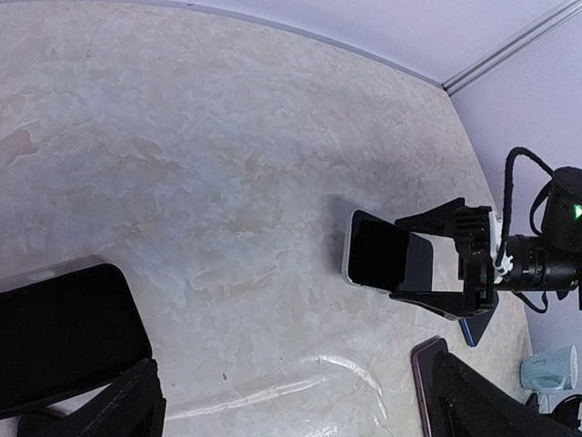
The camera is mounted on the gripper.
(1) Need the farther of point (254, 83) and point (204, 360) from the camera.
Solution: point (254, 83)
(2) Could you estimate how far point (535, 65) is from the camera?
Solution: approx. 53.3 cm
(3) point (304, 167) further from lens than point (460, 182)
Answer yes or no.
Solution: no
(4) Give me the range from the camera to point (460, 418).
Solution: approx. 7.5 cm
(5) Estimate the camera's range to point (226, 423).
Solution: approx. 20.2 cm
(6) what is distance between point (226, 423) and point (460, 182)
Solution: approx. 52.8 cm
